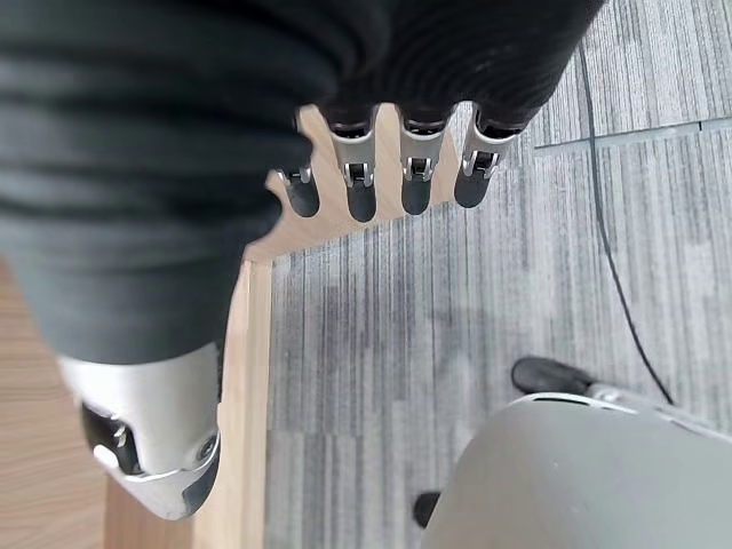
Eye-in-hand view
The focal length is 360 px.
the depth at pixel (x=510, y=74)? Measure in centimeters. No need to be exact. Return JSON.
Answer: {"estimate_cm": 8}
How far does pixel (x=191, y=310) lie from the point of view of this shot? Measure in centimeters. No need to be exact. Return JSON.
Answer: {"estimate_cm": 6}
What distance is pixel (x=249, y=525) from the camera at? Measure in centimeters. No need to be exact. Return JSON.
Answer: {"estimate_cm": 66}
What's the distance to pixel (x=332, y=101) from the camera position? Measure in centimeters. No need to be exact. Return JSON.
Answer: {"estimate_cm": 8}
